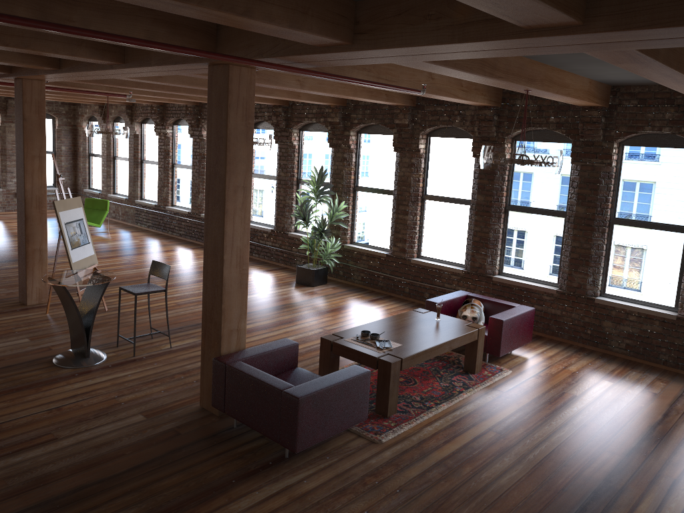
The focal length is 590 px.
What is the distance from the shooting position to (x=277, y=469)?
4.52m

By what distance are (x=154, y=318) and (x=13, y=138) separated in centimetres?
1117

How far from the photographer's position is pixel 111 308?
830 centimetres

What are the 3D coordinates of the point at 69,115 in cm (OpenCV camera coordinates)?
(-795, -332, 1723)

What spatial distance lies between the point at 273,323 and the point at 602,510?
4801 mm

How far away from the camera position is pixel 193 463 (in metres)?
4.54

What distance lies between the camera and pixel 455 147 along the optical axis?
9169 millimetres

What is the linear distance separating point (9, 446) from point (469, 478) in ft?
11.8

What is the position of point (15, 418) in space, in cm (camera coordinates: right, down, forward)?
(-279, 162, 507)

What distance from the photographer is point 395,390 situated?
5.48 m

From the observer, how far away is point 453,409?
5.75m

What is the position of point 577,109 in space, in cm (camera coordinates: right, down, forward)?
(305, -155, 767)

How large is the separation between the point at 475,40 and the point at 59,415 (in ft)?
15.0

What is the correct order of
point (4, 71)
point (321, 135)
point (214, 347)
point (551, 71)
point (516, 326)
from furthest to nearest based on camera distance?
point (321, 135) > point (4, 71) > point (516, 326) > point (551, 71) > point (214, 347)

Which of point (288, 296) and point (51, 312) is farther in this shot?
point (288, 296)

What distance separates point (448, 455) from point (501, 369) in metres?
2.18

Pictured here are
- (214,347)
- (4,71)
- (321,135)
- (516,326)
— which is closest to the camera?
(214,347)

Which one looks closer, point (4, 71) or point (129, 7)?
point (129, 7)

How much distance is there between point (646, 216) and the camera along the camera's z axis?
24.3ft

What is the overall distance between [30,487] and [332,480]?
2119 millimetres

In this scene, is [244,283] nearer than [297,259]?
Yes

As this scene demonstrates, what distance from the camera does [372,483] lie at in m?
4.40

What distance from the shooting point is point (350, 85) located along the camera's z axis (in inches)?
320
